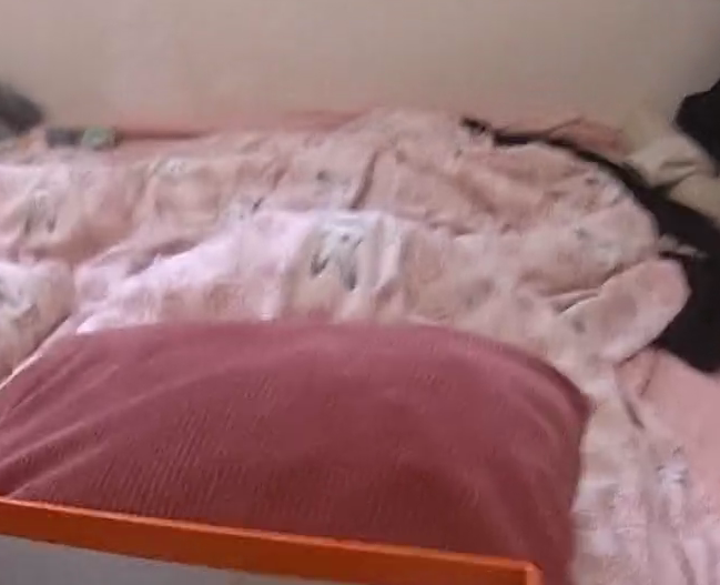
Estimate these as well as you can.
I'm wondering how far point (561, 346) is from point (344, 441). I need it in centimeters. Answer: 39.2
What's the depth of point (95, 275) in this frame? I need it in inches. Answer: 27.4
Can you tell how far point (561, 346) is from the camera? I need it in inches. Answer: 23.8
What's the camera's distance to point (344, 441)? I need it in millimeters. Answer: 261
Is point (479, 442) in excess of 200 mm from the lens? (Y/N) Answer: Y
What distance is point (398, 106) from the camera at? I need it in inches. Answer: 49.9
